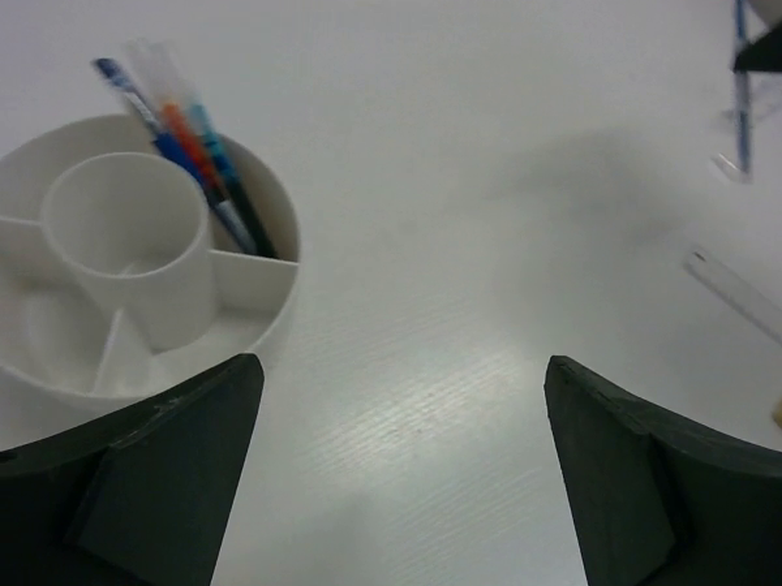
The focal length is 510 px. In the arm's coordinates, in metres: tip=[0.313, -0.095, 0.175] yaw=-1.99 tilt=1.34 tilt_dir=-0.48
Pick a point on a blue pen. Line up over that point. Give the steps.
Blue pen: pixel (170, 147)
Where the gripper would land: (338, 461)
Gap right in the image ≈ -0.102 m
Gap up in the image ≈ 0.130 m
Image right, in the arm's axes = (cos(yaw), sin(yaw)) = (cos(-1.99), sin(-1.99)) = (-0.407, -0.913)
Image up, in the arm's axes = (-sin(yaw), cos(yaw)) = (0.913, -0.407)
Move = gap right × image right + gap up × image up = -0.102 × (-0.407, -0.913) + 0.130 × (0.913, -0.407) = (0.160, 0.040) m
Target = tip + move = (0.313, -0.095) + (0.160, 0.040) = (0.473, -0.055) m
Distance to move = √(0.160² + 0.040²) = 0.165 m
Lined up before the move (within 0.02 m)? 0.165 ≥ 0.02, so no
